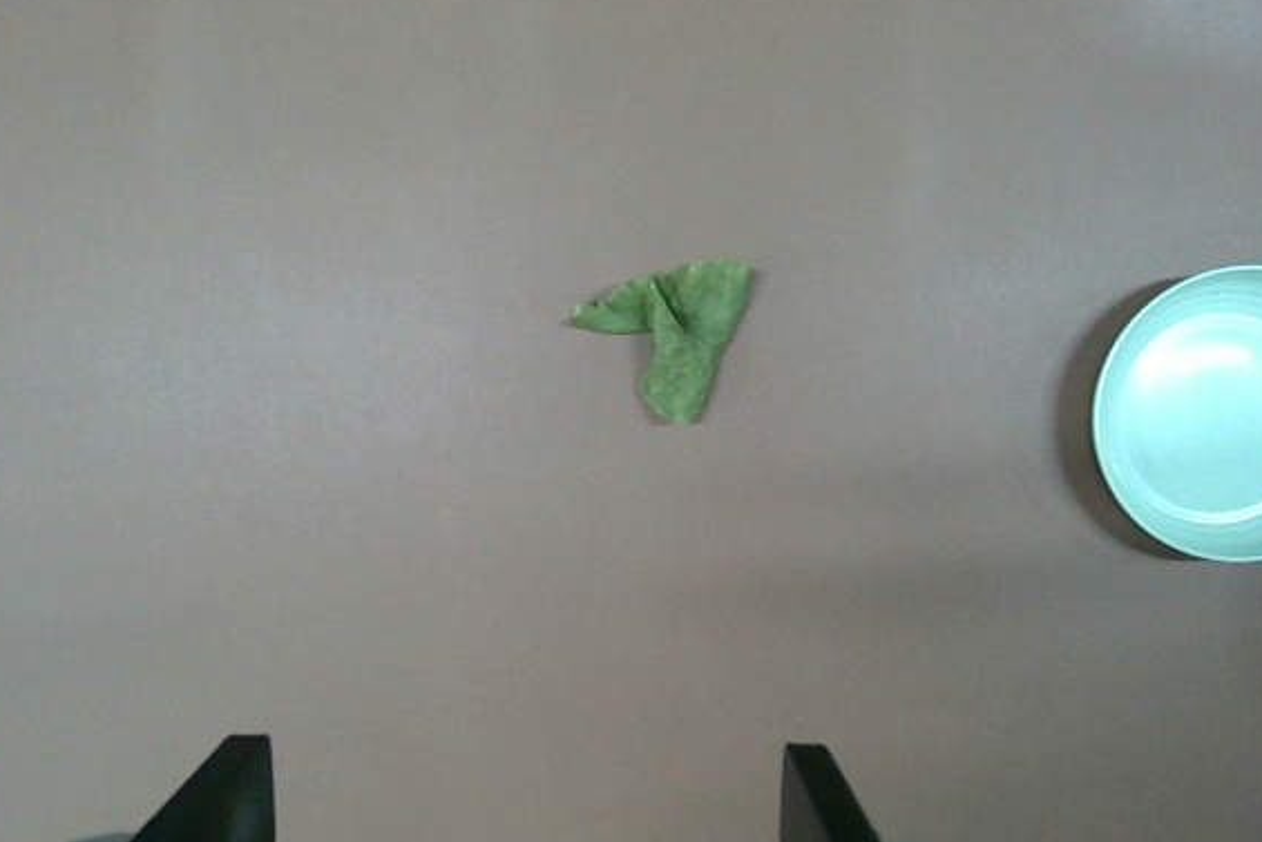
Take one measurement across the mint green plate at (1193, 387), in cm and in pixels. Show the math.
True size ≈ 18.5 cm
Edges: (1191, 278), (1191, 552)
Size in the image = 552 - 278 = 274 px
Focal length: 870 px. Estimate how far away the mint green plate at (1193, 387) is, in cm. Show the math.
Distance = focal length × true size / size in the image = 870 × 18.5 / 274 = 58.7 cm
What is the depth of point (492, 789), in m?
0.63
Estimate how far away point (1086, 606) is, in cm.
60.9
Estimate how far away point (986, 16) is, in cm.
58.9
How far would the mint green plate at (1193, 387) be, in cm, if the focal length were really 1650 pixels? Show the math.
Distance = focal length × true size / size in the image = 1650 × 18.5 / 274 = 111.4 cm
